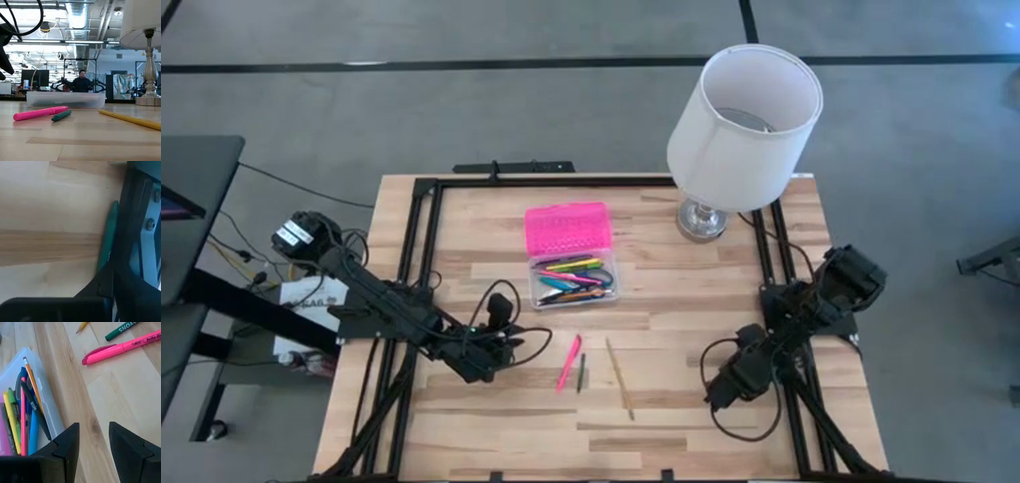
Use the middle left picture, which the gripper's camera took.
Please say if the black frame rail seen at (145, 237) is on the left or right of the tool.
Right.
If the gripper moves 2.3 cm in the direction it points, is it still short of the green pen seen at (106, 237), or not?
nope
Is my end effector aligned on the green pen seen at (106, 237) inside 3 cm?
yep
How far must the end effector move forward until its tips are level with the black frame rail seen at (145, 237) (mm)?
Approximately 6 mm.
